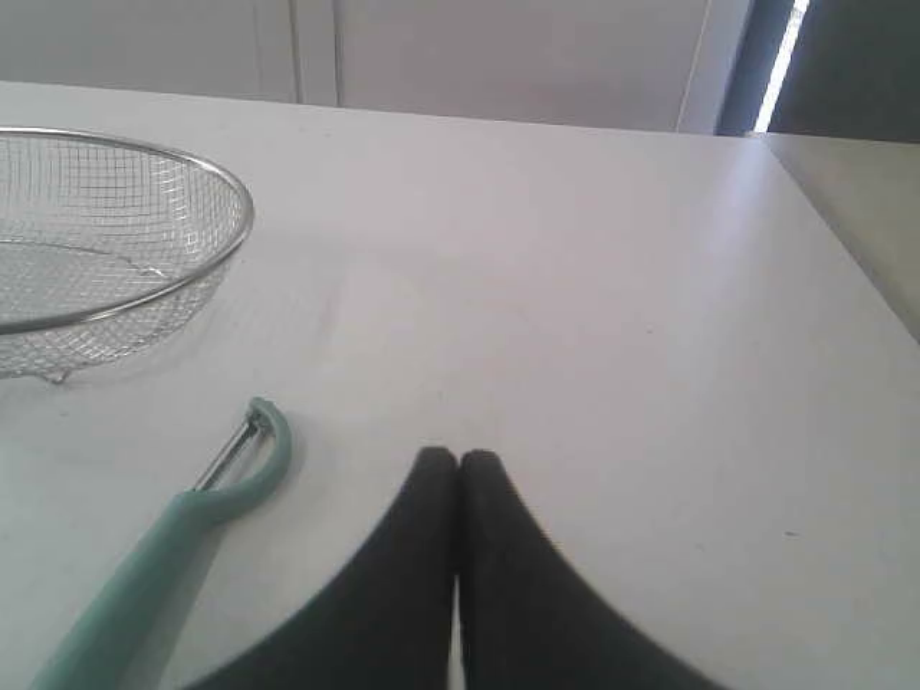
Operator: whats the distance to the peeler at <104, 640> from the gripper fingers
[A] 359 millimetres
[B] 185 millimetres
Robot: [B] 185 millimetres
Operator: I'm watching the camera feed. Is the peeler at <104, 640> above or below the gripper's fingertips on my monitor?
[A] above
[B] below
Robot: [B] below
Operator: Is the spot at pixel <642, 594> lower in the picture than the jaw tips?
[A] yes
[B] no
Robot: [A] yes
